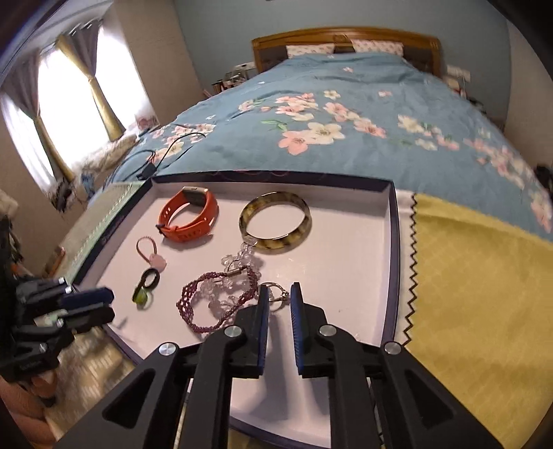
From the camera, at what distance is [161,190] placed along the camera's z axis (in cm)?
26.2

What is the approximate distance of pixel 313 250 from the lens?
0.529 ft

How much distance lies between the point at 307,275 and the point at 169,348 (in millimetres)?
107

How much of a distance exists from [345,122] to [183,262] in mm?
480

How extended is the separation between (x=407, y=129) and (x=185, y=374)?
679mm

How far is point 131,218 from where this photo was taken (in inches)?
9.27

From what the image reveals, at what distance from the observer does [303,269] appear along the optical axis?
15.2 centimetres

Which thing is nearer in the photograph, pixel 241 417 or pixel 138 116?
pixel 241 417

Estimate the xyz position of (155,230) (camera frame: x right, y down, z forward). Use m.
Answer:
(-0.144, -0.010, 0.221)

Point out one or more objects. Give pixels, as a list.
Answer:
- small metal ring (274, 294)
- black cable (166, 152)

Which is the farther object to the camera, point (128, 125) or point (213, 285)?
point (128, 125)

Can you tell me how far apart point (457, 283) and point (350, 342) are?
0.115 meters

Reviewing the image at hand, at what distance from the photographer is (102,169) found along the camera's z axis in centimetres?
144.3

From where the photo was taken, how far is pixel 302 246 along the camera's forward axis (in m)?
0.166

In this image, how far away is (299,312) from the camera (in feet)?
0.291

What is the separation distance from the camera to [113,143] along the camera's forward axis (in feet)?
5.253

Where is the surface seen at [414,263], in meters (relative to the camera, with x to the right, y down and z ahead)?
(0.102, 0.018, 0.134)

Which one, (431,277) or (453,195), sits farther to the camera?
(453,195)
